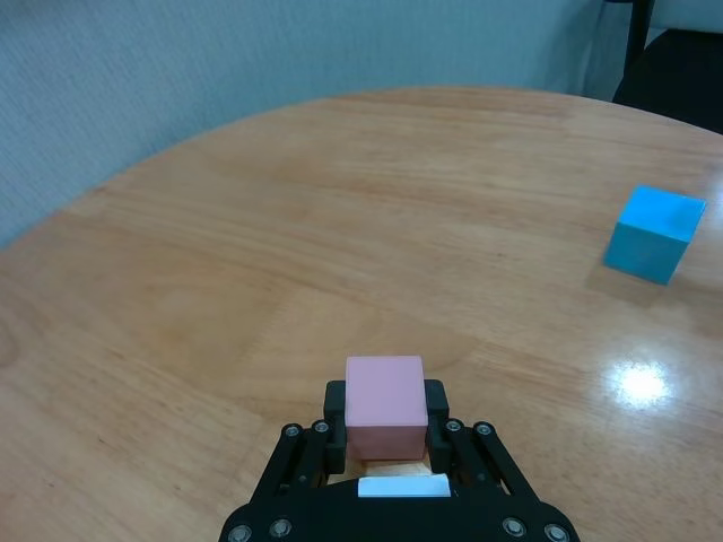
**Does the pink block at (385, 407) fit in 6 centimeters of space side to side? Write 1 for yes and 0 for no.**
1

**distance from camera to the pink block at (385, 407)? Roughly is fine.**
It's 6 inches away.

